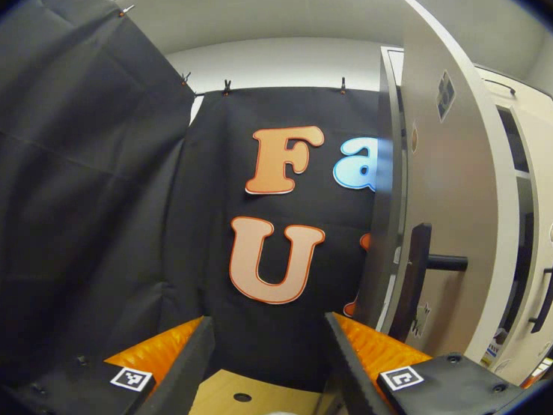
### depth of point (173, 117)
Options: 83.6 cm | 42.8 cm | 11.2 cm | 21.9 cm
83.6 cm

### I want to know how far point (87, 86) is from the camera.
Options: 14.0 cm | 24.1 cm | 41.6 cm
41.6 cm

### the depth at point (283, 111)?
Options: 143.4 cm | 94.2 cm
94.2 cm

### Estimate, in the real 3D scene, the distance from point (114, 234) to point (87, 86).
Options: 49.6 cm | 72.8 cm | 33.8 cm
49.6 cm

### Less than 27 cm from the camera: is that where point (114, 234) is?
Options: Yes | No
No

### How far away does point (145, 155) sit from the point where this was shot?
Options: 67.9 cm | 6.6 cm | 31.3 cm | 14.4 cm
67.9 cm

